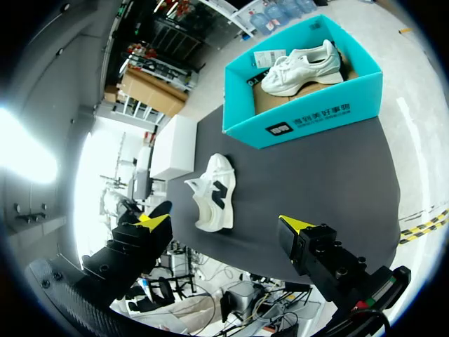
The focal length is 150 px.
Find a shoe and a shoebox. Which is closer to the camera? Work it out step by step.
Shoe: at (213, 193), depth ≈ 48.9 cm
Shoebox: at (308, 123), depth ≈ 29.7 cm
Comparison: 29.7 < 48.9
Closer to the camera: shoebox
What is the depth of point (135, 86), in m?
2.63
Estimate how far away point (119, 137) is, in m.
3.90
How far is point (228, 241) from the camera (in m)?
0.49
